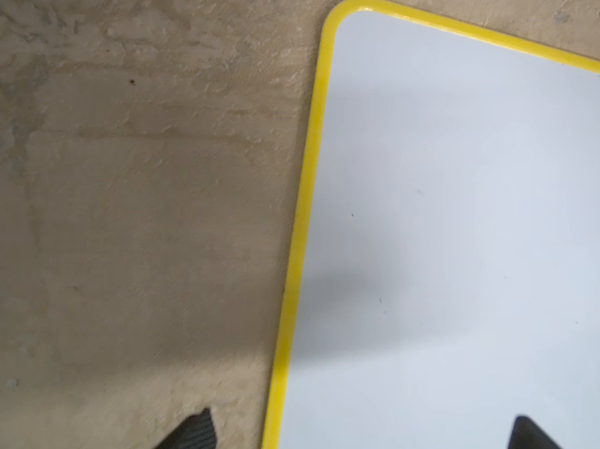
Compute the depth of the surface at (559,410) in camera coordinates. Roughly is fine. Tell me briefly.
The camera is separated from the surface at (559,410) by 5 in.
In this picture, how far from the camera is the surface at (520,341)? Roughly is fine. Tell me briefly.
From the viewpoint of this photo, the surface at (520,341) is 5 in away.
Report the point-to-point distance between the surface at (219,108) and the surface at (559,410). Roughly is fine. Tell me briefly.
The 3D distance between the surface at (219,108) and the surface at (559,410) comes to 7 in.
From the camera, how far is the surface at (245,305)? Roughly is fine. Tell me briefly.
The camera sees the surface at (245,305) at a depth of 5 in.
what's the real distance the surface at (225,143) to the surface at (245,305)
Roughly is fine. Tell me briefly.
From the surface at (225,143) to the surface at (245,305) it is 2 in.
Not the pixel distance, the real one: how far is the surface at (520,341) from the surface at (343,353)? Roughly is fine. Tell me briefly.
The distance of the surface at (520,341) from the surface at (343,353) is about 3 in.
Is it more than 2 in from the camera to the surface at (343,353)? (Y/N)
Y
